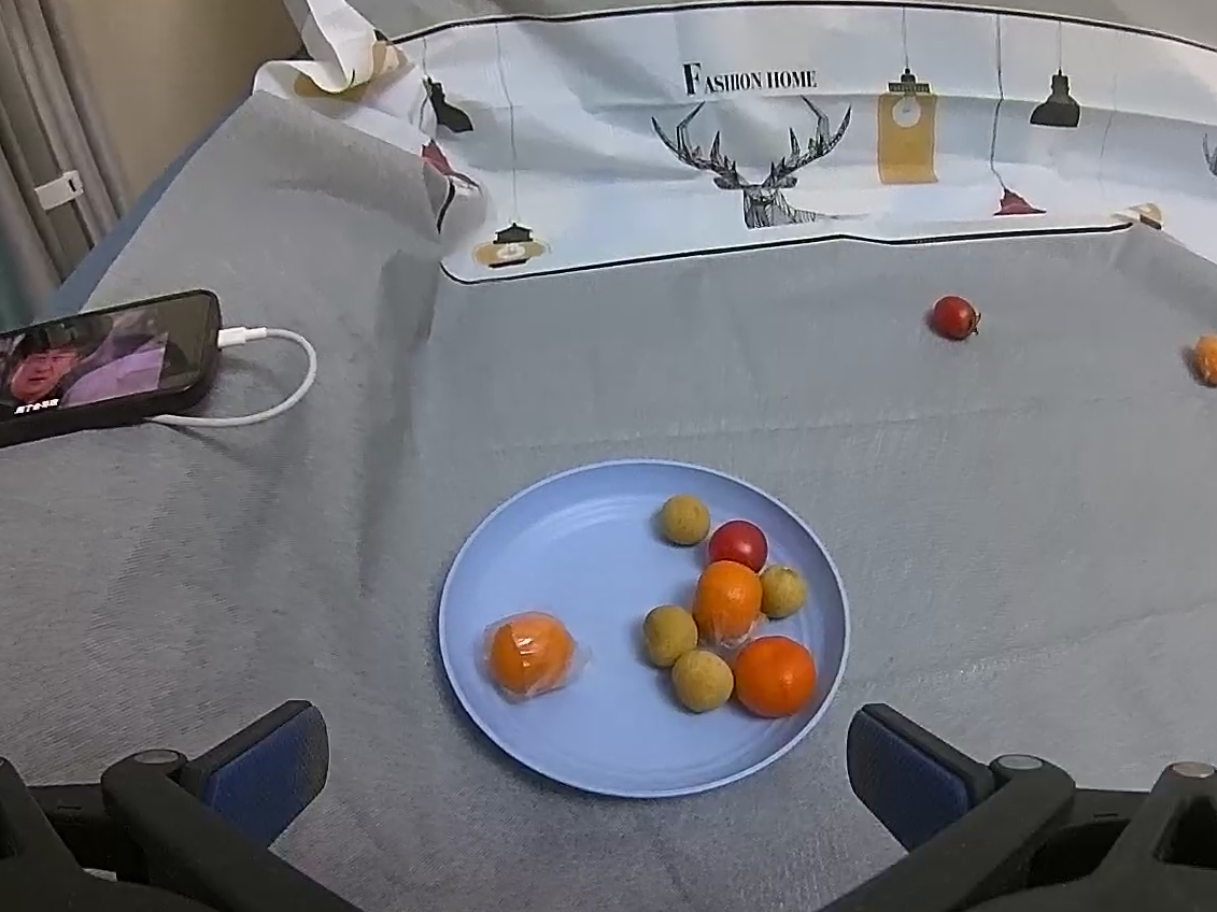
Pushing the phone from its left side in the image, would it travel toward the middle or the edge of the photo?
the middle
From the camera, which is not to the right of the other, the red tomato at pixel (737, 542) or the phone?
the phone
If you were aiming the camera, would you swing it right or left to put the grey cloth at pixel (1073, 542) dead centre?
right
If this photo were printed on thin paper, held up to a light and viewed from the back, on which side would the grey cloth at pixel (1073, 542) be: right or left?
left
